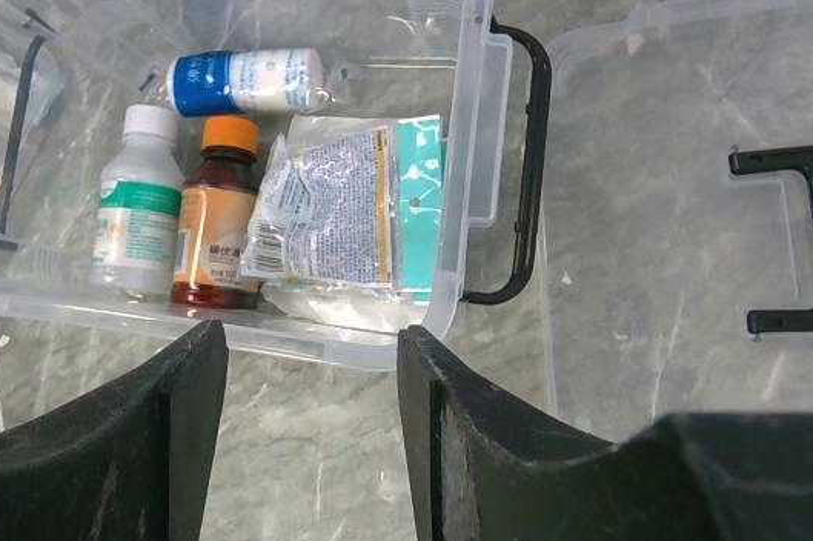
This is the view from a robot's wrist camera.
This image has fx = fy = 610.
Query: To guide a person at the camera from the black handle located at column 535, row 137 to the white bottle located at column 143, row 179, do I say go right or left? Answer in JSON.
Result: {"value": "left"}
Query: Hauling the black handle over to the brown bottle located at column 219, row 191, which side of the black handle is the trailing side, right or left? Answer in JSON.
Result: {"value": "right"}
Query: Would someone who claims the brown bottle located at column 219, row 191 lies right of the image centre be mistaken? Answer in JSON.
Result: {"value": "yes"}
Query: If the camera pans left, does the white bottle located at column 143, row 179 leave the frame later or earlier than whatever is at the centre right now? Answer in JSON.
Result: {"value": "later"}
